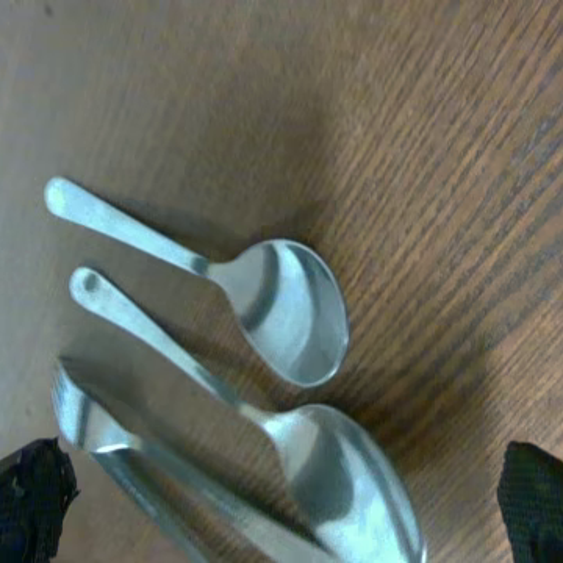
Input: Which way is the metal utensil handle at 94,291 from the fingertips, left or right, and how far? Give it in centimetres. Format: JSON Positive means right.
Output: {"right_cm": -8.8}
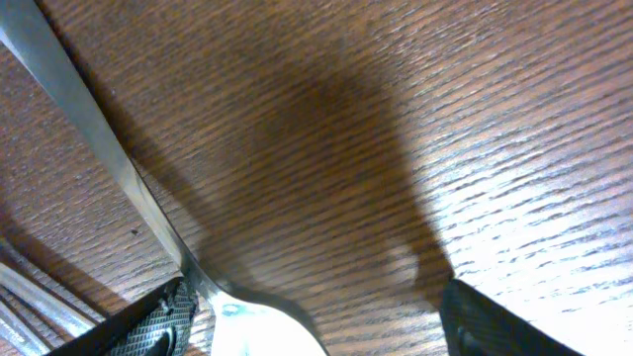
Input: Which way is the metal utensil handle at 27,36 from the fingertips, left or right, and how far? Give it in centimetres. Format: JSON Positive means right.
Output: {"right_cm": -7.4}
